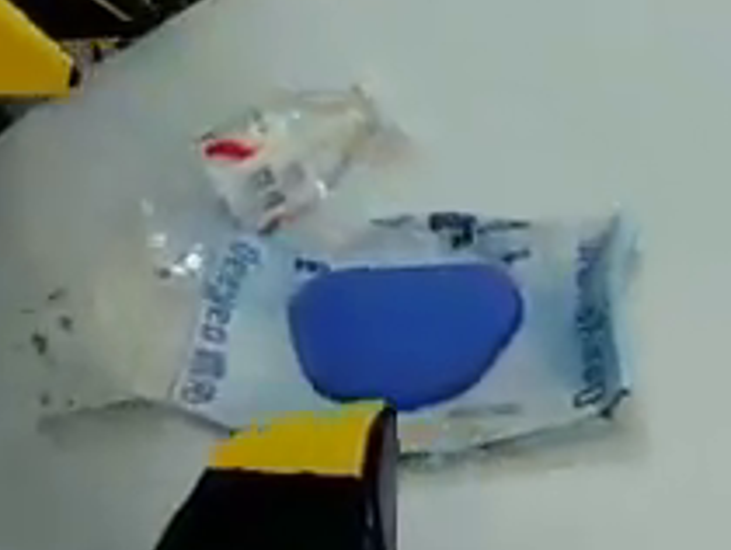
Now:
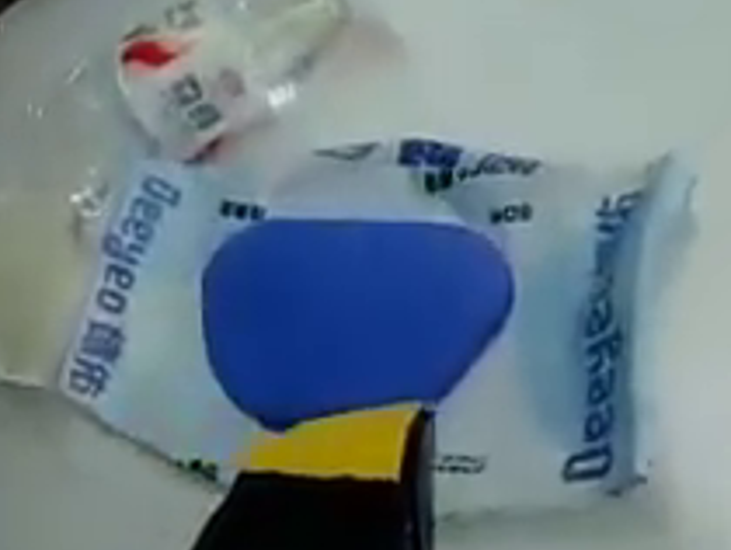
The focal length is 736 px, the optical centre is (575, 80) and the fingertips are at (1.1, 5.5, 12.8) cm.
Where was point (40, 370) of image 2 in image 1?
[157, 389]
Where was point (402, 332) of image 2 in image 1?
[449, 336]
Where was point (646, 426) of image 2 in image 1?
[626, 366]
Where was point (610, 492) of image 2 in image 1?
[603, 412]
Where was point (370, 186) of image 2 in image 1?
[409, 244]
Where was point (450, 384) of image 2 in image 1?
[487, 364]
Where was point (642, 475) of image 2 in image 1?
[625, 391]
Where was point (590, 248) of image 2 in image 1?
[573, 274]
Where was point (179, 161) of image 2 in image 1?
[255, 232]
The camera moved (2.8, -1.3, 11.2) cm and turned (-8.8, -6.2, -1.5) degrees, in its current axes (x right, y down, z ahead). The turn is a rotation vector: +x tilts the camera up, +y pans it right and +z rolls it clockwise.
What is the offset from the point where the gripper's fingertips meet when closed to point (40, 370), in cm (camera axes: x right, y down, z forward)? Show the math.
Same point in image 1: (157, 389)
Lens distortion: too large to triangulate
Depth ≈ 19.1 cm
Right of the camera ≈ -18.8 cm
Down from the camera ≈ 10.2 cm
From the fingertips = (right, down, depth) - fingertips = (-18.8, 10.2, 19.1) - (1.1, 5.5, 12.8) = (-19.9, 4.7, 6.3) cm
If I closed now, would that point be between the fingertips? no
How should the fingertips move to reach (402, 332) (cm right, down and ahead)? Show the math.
Same point in image 1: (449, 336)
Lens distortion: noticeable, but triangulation still works here
Without the rotation = (449, 336) rotated by (8.8, 6.2, 1.5) degrees = (528, 210)
Shift in x = 528 - 402 = 126 px
Pixels from centre = 528 - 575 = -47 px
Depth = (focal length × move right - pixels from centre × move ahead) / shift = (736 × 2.8 - (-47) × 11.2) / 126 = (2060.8 - (-526.4)) / 126 = 2587.2 / 126 = 20.5 cm
Right of the camera ≈ -5.2 cm
Down from the camera ≈ 7.5 cm
From the fingertips = (right, down, depth) - fingertips = (-5.2, 7.5, 20.5) - (1.1, 5.5, 12.8) = (-6.3, 2.0, 7.7) cm
If I closed now, would that point be between the fingertips? no
